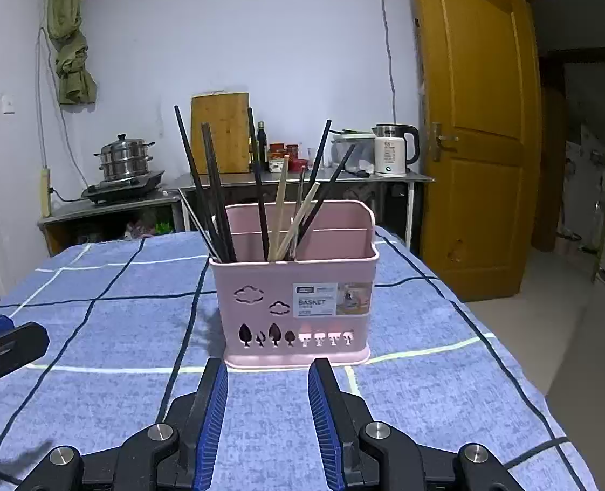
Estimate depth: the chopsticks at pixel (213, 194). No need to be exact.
30 cm.
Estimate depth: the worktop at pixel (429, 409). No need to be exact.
24 cm.
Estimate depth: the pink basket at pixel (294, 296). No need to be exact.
28 cm.
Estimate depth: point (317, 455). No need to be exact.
20 cm.
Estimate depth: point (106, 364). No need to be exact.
29 cm.
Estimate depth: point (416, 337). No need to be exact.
34 cm.
